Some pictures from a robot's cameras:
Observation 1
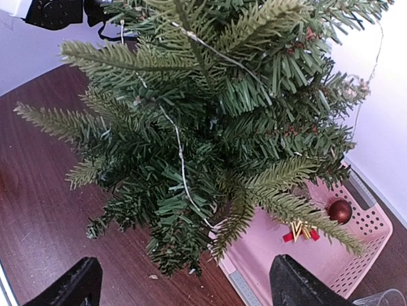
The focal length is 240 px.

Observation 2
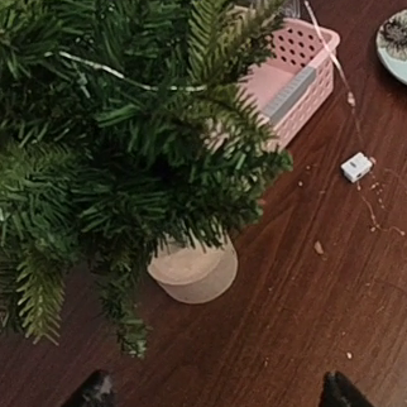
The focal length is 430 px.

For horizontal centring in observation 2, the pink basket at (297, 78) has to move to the left.
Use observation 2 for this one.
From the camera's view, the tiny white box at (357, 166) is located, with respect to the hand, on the right.
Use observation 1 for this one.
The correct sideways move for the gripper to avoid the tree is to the left.
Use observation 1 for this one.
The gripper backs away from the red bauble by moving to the left.
